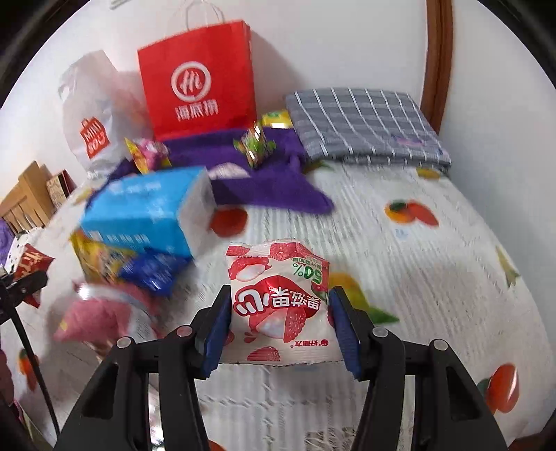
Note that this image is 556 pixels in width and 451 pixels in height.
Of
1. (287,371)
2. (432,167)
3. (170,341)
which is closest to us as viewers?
(170,341)

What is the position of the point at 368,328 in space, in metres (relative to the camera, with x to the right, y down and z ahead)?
(0.035, 0.038, 0.077)

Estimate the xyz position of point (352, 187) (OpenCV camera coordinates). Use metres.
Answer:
(0.095, -0.066, 0.277)

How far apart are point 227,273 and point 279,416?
126 millimetres

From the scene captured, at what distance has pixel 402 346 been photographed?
64mm

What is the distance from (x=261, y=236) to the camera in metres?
0.22

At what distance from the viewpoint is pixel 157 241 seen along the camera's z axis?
181mm

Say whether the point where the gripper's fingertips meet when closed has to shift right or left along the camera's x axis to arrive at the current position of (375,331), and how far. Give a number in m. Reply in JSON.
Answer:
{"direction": "right", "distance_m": 0.036}

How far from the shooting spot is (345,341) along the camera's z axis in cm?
8.2

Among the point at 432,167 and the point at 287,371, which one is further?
the point at 432,167

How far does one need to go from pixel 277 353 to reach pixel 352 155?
31.4cm

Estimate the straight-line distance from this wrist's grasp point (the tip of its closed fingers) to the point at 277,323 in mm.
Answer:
34

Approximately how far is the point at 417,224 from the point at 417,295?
0.10 meters

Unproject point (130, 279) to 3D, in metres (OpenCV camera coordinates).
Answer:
(-0.122, 0.034, 0.139)

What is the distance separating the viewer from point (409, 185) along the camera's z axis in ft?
0.94

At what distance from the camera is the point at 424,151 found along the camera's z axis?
0.33 metres

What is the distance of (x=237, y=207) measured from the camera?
0.827 ft

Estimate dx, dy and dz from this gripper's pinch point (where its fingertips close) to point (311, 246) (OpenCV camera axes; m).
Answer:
(0.026, -0.027, 0.075)

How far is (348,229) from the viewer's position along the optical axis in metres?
0.22

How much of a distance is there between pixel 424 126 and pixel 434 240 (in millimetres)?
360

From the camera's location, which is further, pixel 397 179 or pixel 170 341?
pixel 397 179

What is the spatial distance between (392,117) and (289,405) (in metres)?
0.53

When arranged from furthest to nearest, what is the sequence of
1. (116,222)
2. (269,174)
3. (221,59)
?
(221,59) → (269,174) → (116,222)

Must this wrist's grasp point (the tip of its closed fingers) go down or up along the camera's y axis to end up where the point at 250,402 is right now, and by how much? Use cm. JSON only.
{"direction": "down", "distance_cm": 7.1}

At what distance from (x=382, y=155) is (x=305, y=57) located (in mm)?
300

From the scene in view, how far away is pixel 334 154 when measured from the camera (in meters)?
0.31
